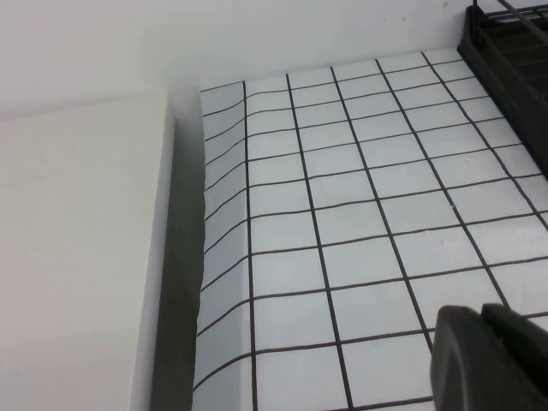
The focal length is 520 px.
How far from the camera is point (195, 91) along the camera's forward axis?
64.9cm

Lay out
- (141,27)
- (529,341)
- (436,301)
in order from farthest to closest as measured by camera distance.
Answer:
(141,27), (436,301), (529,341)

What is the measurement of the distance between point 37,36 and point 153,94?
0.140 meters

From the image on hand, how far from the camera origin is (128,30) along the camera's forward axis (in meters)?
0.591

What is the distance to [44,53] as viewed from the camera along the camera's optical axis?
1.965ft

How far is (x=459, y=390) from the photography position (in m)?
0.095

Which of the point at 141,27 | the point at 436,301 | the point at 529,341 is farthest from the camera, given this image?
the point at 141,27

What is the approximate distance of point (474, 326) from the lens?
0.100m

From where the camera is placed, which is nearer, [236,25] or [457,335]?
[457,335]

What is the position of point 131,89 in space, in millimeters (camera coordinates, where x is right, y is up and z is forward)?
(-176, 148, 639)

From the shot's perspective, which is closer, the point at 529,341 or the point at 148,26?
the point at 529,341

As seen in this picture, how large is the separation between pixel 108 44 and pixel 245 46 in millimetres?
156

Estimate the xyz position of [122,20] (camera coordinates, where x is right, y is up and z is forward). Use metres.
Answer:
(-0.171, 0.211, 0.584)

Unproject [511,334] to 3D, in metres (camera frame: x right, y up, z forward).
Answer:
(0.044, -0.023, 0.099)

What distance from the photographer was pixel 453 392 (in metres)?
0.101

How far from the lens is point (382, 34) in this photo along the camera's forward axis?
2.065 feet

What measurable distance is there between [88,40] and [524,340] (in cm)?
60.1

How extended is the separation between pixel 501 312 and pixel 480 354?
2.3 cm

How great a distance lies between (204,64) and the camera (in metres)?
0.628

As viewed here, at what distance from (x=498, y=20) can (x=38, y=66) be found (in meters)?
0.541

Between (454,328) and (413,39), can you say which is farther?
(413,39)

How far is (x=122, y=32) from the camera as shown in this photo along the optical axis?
1.943 ft

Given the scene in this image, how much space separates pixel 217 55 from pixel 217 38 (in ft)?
0.066
